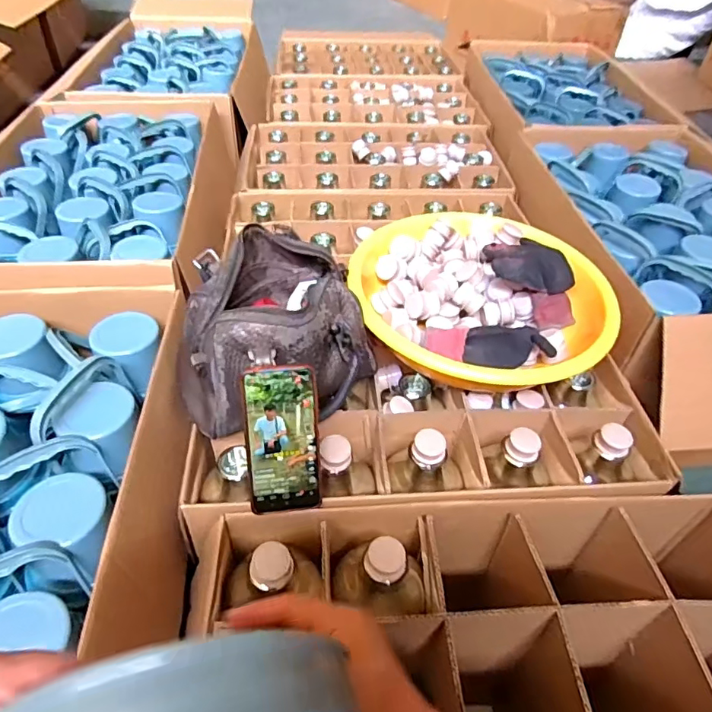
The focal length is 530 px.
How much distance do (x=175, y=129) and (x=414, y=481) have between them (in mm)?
952

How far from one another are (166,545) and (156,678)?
47.5cm

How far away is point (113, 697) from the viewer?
165mm

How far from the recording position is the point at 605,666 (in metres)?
0.648

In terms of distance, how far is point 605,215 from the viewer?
0.977m

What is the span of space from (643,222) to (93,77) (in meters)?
1.389

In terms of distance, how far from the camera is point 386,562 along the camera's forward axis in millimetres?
546

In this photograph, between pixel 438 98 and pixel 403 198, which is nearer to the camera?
pixel 403 198

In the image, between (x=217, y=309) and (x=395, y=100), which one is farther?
(x=395, y=100)

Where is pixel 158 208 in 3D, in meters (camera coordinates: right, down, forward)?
(-0.361, -0.269, 0.968)

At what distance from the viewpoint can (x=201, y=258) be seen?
66.5 cm

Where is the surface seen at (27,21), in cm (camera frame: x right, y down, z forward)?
(-126.9, -129.3, 204.9)

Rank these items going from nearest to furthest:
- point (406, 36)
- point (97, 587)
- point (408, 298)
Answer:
point (97, 587), point (408, 298), point (406, 36)

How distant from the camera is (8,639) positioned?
44.0 centimetres

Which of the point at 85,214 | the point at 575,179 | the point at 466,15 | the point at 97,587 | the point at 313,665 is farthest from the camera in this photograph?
the point at 466,15

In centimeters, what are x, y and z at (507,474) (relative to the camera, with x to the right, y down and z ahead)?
(19.4, 15.1, 67.6)

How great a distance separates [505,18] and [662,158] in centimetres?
129.4

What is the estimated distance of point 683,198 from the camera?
3.531 feet

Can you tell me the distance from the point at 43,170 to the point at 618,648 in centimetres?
122.2

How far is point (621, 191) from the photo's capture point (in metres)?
1.078

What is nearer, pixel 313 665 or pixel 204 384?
pixel 313 665

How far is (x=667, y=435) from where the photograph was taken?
123.0 cm

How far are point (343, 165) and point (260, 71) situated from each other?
0.830 metres
